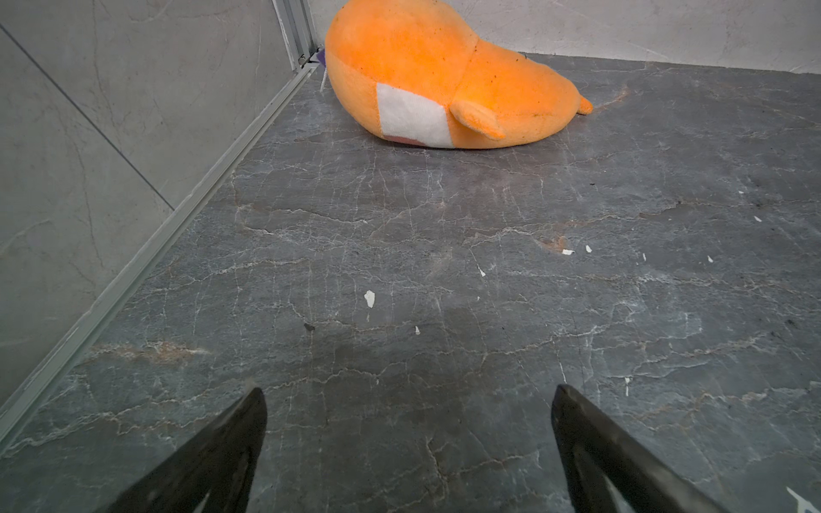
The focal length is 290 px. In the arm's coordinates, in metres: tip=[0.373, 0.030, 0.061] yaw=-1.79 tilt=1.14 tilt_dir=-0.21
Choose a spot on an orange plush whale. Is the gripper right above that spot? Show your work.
Orange plush whale: at (437, 89)
Spot straight below the gripper: (414, 432)
Gap right in the image: about 0.021 m
Gap up in the image: about 0.175 m
Image right, in the arm's axes = (cos(yaw), sin(yaw)) = (cos(-1.79), sin(-1.79)) = (-0.217, -0.976)
Image up, in the arm's axes = (-sin(yaw), cos(yaw)) = (0.976, -0.217)
Move = gap right * image right + gap up * image up = 0.021 * (-0.217, -0.976) + 0.175 * (0.976, -0.217) = (0.166, -0.058) m
Goal = tip + move = (0.373, 0.030) + (0.166, -0.058) = (0.539, -0.028) m
Distance to move = sqrt(0.166^2 + (-0.058)^2) = 0.176 m
Lined up (within 0.02 m)? 0.176 >= 0.02, so no
